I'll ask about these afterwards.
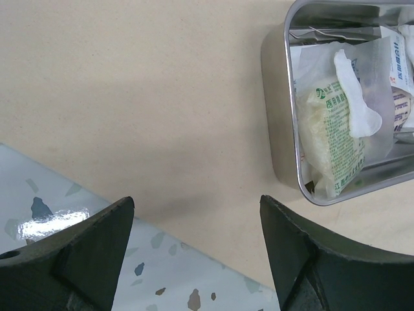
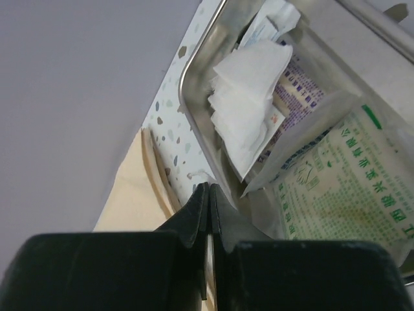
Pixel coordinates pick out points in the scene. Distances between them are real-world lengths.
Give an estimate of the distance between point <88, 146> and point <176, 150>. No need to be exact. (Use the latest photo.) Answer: about 8 inches
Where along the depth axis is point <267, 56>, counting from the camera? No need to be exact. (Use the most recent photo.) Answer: about 8 inches
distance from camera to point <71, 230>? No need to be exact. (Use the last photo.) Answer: about 26 inches
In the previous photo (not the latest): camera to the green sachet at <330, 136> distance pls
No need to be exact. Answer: about 7 inches
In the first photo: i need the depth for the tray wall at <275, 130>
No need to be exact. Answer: about 8 inches
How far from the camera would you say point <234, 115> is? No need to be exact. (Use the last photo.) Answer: about 8 inches
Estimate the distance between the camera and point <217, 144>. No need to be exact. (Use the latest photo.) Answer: about 10 inches
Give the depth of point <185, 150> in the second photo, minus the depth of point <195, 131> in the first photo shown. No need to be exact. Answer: 5 inches
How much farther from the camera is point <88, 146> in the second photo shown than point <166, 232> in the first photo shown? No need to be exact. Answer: 10 inches
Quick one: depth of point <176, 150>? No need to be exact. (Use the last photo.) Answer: about 14 inches
